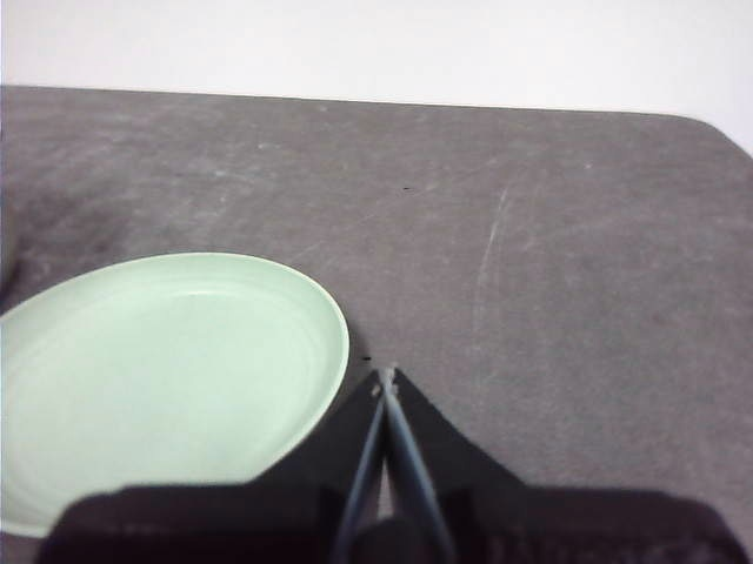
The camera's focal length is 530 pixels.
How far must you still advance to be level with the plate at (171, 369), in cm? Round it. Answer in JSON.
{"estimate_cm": 14}
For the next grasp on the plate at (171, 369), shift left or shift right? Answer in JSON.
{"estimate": "left"}
